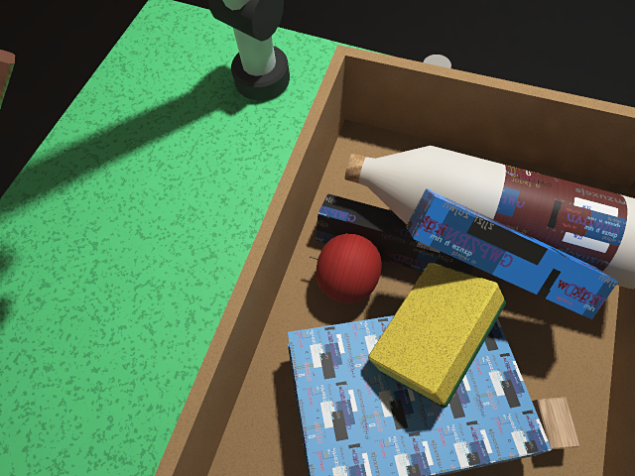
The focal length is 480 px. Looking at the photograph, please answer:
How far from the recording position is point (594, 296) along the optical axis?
430 millimetres

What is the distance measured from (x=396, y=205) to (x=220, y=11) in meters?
0.32

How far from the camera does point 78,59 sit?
177.3 cm

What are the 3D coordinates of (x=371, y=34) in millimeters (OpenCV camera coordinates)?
(199, -751, 1755)

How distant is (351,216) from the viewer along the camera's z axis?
0.54 m

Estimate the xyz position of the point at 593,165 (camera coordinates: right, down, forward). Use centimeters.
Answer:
(33.9, -8.9, 58.4)

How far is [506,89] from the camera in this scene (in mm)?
526

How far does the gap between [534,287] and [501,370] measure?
94mm

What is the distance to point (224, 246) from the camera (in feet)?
1.95

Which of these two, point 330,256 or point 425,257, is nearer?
point 330,256

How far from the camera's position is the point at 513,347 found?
1.721 feet

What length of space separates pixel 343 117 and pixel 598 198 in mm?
331

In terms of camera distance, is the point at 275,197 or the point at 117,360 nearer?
the point at 275,197

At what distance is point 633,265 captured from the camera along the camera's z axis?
0.45 meters

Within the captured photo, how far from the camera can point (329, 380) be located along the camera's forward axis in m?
0.45

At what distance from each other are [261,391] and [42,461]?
24.0 cm

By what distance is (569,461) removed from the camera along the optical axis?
476 mm

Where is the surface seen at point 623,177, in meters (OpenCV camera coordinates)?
(0.376, -0.075, 0.586)

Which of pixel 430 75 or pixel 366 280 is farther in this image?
pixel 430 75

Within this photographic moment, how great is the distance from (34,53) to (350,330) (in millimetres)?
1890

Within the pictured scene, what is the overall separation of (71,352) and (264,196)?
0.29 meters
